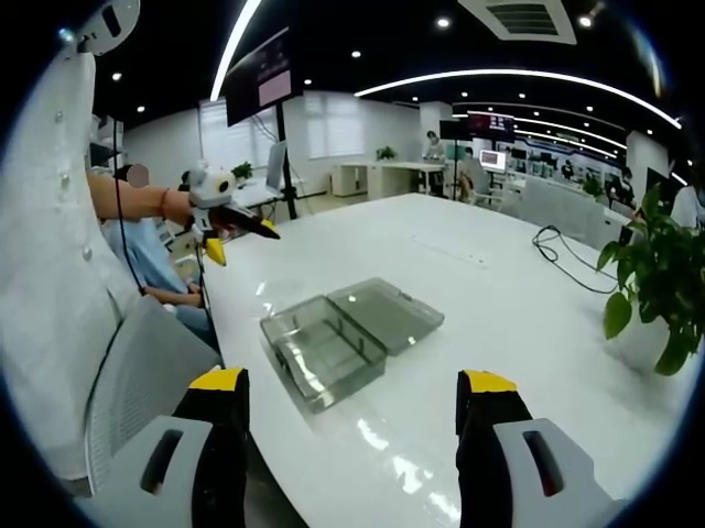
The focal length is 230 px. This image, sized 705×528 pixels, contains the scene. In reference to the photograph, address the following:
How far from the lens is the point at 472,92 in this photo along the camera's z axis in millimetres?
3844

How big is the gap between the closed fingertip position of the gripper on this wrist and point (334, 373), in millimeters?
185

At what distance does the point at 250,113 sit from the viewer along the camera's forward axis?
0.840 meters

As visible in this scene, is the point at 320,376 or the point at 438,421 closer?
the point at 438,421

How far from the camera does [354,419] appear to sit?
22.9 cm

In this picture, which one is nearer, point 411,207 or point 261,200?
point 261,200

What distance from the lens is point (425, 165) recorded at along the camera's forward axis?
3.595 metres

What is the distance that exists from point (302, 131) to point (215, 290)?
5.221 meters

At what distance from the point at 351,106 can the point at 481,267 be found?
5933mm

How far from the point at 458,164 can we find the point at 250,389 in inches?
167.99

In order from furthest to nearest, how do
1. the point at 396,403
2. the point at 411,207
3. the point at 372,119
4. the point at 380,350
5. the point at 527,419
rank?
the point at 372,119
the point at 411,207
the point at 380,350
the point at 396,403
the point at 527,419

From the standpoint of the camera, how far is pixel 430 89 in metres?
4.232

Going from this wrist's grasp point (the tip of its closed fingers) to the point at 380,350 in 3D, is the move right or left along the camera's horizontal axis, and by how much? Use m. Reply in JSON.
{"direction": "right", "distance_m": 0.030}

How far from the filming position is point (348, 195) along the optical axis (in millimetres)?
4928

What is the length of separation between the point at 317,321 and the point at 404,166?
3.675 meters

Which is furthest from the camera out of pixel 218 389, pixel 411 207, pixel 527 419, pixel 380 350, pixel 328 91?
pixel 328 91

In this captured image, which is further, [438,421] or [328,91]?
[328,91]

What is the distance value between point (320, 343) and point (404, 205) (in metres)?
0.897

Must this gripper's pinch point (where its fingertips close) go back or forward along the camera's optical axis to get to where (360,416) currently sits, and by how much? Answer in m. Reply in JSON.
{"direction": "forward", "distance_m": 0.107}

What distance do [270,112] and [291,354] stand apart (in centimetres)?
535.4

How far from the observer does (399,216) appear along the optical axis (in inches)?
35.95

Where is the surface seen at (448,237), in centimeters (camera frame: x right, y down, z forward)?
(30.2, -10.3, 69.0)

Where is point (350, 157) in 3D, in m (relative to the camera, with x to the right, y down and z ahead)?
(-0.059, -2.754, 5.291)

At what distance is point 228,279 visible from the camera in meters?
0.537

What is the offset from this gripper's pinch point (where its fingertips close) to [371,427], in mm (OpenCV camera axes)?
(17, 115, 93)

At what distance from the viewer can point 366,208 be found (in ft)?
3.454

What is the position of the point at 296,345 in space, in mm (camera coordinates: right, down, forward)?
(-87, 118, 339)
